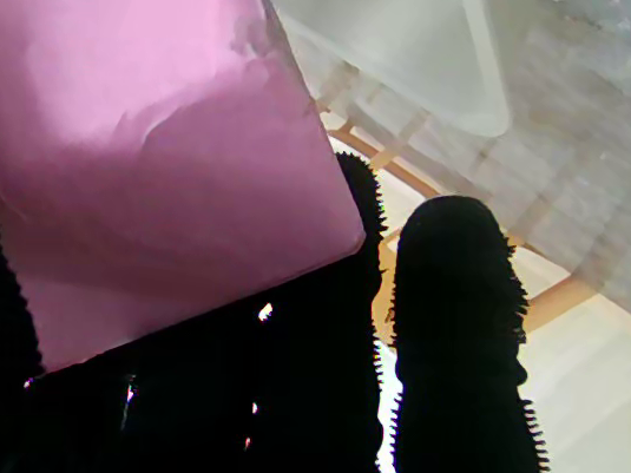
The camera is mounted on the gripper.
which is nearer, the surface at [195, 124] or the surface at [546, 189]
Answer: The surface at [195, 124], I think.
Let me know whether the surface at [293, 15] is farther from the camera than 10 cm. Reply YES or NO.
Answer: YES
Tell me how far into the scene the surface at [13, 159] sits, measured from the camera. Report lengths in cm.
Answer: The camera is 8.3 cm from the surface at [13, 159].
Depth check: is the surface at [227, 247] in front of the surface at [562, 20] from the camera's point of view? Reply YES or NO.
Answer: YES
Guess how far the surface at [572, 449] is from the lens. Report lengths in cm.
Answer: I'd estimate 41.9 cm.
Distance from the surface at [13, 159] to the surface at [546, 189]? Report lengths in cm.
Answer: About 35.1 cm apart.
